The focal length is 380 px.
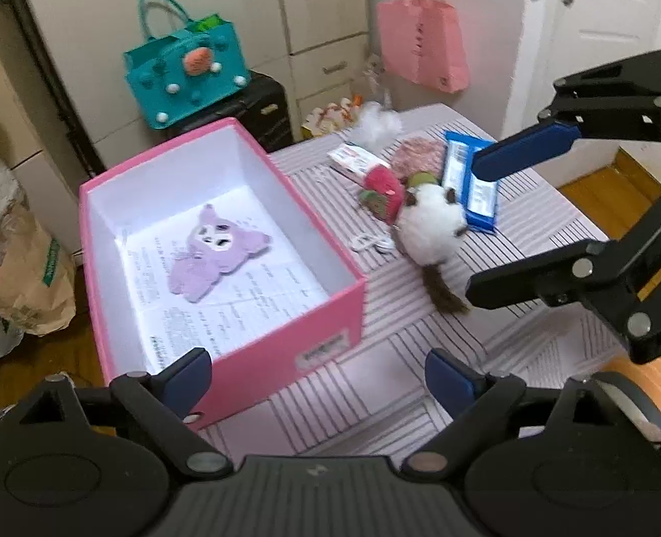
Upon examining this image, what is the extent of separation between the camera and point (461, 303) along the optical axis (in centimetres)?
37.5

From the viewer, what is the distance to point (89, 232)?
329 millimetres

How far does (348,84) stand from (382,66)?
0.173 m

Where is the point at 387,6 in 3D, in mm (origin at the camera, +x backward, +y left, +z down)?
(-961, -187, -814)

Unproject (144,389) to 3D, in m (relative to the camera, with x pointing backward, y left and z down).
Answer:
(-0.092, 0.051, 0.034)

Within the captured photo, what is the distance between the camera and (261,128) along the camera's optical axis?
1007 mm

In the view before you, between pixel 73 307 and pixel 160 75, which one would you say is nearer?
pixel 160 75

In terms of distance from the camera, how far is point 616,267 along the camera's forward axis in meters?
0.087

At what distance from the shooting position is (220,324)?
0.374 m

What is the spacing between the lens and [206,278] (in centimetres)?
37.8

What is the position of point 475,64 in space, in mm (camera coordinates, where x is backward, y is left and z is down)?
(-909, -422, -582)

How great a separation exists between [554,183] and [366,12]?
3.294ft

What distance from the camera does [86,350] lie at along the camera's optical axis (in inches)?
42.59

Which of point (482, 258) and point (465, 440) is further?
point (482, 258)

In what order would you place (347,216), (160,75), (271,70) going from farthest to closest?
(271,70), (160,75), (347,216)

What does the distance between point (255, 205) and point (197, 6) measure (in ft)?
2.622

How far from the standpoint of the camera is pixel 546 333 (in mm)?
347

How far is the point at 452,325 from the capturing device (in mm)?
361

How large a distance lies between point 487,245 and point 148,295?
401 mm

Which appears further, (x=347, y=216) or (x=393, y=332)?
(x=347, y=216)

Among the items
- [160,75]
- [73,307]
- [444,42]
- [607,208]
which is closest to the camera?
[160,75]

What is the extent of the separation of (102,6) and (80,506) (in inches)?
43.26

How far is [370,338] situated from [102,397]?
0.297 m
